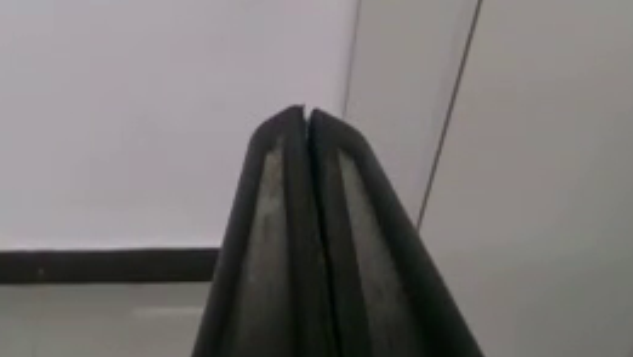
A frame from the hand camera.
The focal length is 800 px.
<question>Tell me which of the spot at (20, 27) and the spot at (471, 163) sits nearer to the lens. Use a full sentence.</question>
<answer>Comparing the spot at (20, 27) with the spot at (471, 163), the nearer to the camera is the spot at (471, 163).</answer>
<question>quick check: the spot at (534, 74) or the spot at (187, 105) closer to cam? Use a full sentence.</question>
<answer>Of the spot at (534, 74) and the spot at (187, 105), the camera is closer to the spot at (534, 74).</answer>
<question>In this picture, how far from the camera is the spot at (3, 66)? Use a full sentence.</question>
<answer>The distance from the camera to the spot at (3, 66) is 847 millimetres.</answer>
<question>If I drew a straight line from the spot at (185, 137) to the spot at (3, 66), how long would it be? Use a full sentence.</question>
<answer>A string stretched from the spot at (185, 137) to the spot at (3, 66) would measure 230 millimetres.</answer>
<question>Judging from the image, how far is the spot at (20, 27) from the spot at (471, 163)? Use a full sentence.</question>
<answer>The segment joining the spot at (20, 27) and the spot at (471, 163) has a length of 504 millimetres.</answer>
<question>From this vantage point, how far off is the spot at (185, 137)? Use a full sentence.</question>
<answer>The depth of the spot at (185, 137) is 958 millimetres.</answer>
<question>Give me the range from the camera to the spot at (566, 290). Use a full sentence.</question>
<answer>The spot at (566, 290) has a depth from the camera of 773 millimetres.</answer>
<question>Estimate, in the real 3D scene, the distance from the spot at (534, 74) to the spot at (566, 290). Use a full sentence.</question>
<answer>distance from the spot at (534, 74) to the spot at (566, 290) is roughly 295 millimetres</answer>
